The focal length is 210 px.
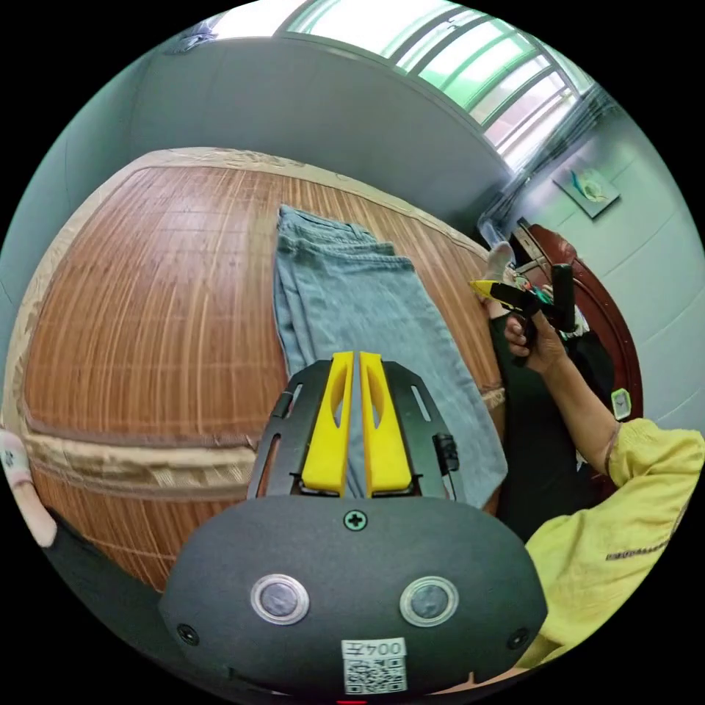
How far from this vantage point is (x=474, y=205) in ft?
4.236

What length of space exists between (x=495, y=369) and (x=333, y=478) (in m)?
0.592

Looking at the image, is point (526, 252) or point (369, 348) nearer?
point (369, 348)

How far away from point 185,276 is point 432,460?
34.3 cm

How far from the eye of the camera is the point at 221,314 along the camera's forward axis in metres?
0.230

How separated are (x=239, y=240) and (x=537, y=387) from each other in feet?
2.387

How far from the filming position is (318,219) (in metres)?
0.358

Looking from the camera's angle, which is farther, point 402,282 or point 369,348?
point 402,282

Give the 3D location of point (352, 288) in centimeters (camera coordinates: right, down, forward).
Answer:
(-0.3, -11.4, 32.3)

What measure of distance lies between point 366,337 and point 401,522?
258mm

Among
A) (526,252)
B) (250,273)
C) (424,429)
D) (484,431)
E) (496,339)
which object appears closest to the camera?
(424,429)

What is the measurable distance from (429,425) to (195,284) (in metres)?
0.316

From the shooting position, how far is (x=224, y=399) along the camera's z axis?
198 millimetres

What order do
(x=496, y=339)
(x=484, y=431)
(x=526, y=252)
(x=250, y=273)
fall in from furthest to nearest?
1. (x=526, y=252)
2. (x=496, y=339)
3. (x=484, y=431)
4. (x=250, y=273)

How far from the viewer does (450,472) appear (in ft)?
0.211

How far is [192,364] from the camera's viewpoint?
0.633 ft

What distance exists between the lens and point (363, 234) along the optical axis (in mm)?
395

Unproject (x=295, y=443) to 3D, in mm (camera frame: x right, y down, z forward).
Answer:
(-22, 31, 71)

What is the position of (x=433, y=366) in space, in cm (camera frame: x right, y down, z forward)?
(13.4, 1.3, 33.6)

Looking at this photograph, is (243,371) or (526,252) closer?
(243,371)

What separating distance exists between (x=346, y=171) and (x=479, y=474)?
4.900 ft

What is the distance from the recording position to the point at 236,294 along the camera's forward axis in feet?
0.820

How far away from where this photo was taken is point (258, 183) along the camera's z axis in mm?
366
